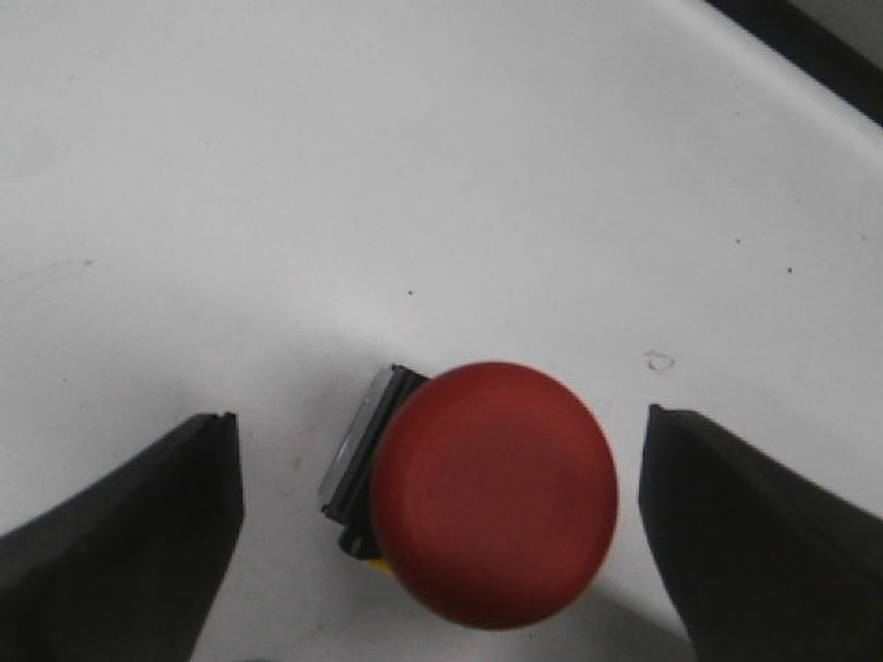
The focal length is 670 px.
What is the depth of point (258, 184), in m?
0.177
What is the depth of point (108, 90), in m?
0.170
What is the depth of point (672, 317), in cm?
20.3
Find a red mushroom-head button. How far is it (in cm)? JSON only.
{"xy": [490, 491], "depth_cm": 10.1}
